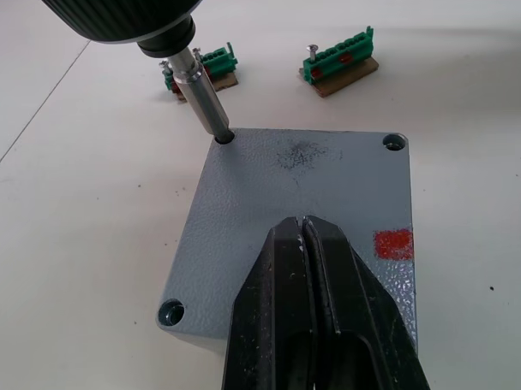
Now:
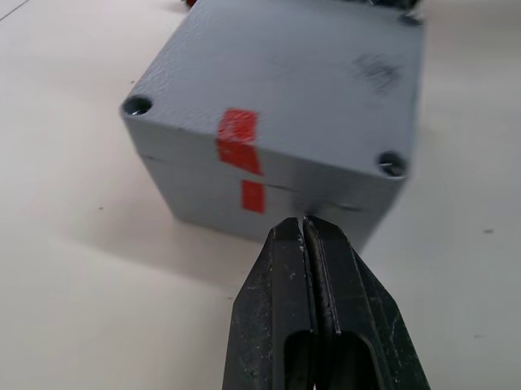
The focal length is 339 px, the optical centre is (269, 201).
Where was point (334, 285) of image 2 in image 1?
on the gripper
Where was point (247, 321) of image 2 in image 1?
on the gripper
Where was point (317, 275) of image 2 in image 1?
on the gripper
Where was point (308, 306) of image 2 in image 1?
on the gripper
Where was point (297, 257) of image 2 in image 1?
on the gripper
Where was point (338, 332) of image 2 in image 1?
on the gripper
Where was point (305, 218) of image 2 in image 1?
on the gripper
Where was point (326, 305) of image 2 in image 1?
on the gripper
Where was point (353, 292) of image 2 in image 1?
on the gripper
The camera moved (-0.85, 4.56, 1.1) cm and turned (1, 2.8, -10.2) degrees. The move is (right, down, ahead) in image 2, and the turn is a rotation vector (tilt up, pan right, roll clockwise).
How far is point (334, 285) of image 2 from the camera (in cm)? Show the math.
Match in image 1: it moves with the camera, so can't triangulate
Estimated depth ≈ 6.5 cm
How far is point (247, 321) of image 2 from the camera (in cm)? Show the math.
Match in image 1: it moves with the camera, so can't triangulate
Estimated depth ≈ 6.2 cm
